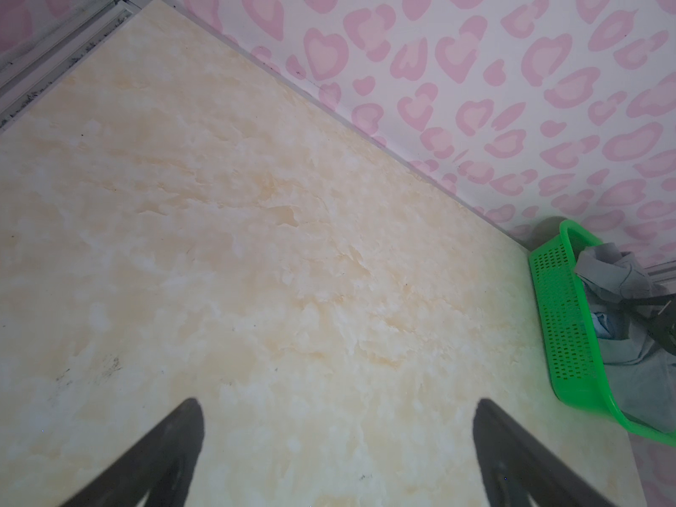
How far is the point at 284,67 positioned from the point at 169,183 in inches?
11.57

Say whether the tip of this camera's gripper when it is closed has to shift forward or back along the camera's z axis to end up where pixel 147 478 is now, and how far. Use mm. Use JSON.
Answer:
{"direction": "back", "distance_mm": 26}

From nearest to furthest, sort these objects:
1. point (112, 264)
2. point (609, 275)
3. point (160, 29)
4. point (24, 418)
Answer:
point (24, 418), point (112, 264), point (160, 29), point (609, 275)

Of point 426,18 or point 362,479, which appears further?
point 426,18

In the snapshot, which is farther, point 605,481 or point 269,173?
point 605,481

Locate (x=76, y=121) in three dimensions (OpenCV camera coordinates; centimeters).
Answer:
(-27.0, -12.8, 28.9)

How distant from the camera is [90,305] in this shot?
24.4 centimetres

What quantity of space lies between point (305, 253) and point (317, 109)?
255 mm

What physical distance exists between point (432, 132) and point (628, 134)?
0.31 m

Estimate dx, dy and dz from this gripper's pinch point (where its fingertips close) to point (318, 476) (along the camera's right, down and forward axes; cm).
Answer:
(-1.8, 15.9, 19.2)

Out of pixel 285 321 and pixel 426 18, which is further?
pixel 426 18

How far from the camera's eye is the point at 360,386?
0.34 meters

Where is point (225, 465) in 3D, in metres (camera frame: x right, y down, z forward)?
(-0.100, 0.177, 0.252)

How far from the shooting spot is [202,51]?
40.2cm

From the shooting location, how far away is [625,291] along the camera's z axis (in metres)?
0.49

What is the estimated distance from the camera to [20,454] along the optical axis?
0.645ft

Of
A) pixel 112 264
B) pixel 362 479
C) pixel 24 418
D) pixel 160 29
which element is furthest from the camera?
pixel 160 29

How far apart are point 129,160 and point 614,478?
0.92 meters

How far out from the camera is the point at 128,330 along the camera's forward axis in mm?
251

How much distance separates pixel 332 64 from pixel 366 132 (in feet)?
0.39

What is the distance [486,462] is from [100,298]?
30.4 cm

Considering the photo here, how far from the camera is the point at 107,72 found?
0.32 meters

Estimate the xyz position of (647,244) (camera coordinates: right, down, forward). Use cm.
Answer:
(70.4, -1.9, 65.0)

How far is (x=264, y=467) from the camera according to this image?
0.871 ft

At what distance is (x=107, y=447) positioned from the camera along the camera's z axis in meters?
0.22

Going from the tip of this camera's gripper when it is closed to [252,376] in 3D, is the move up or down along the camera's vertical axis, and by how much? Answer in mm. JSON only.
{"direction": "down", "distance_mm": 66}

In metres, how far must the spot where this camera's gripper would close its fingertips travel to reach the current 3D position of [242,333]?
0.23
